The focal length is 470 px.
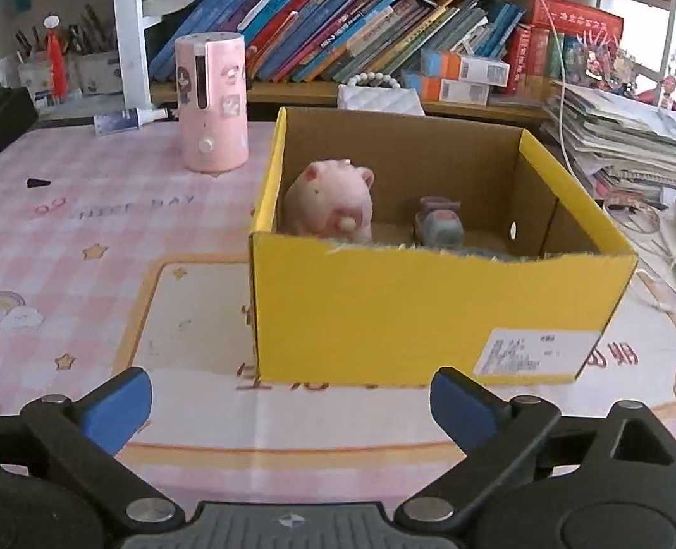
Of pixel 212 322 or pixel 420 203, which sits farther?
pixel 420 203

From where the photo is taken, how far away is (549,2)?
2.304 feet

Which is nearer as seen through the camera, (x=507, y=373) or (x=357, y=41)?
(x=507, y=373)

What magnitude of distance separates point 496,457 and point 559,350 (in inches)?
10.47

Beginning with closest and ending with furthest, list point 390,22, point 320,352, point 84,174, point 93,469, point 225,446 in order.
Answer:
point 93,469 < point 225,446 < point 320,352 < point 84,174 < point 390,22

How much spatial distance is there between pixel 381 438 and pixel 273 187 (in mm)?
180

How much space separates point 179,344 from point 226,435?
8.8 centimetres

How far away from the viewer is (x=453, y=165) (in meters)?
0.442

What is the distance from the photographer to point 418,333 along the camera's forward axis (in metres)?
0.283

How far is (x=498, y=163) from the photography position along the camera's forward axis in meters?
0.442

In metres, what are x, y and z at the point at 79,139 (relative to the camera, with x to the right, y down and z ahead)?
(-0.399, -0.211, 0.636)

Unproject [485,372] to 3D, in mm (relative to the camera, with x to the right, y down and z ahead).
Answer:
(102, 67, 310)

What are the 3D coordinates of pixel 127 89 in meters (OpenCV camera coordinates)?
(-0.332, -0.298, 0.661)

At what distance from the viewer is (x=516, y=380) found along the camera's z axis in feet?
1.044

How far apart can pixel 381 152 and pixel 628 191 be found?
416mm

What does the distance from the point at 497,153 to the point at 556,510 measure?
42.8 cm

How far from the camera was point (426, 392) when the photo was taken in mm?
315

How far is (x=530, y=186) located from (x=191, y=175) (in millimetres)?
385

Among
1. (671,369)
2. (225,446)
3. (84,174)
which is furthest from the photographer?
(84,174)

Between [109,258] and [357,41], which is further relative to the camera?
[357,41]

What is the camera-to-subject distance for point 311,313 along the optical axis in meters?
0.271

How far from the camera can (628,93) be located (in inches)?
29.09

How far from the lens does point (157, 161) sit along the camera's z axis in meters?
0.577
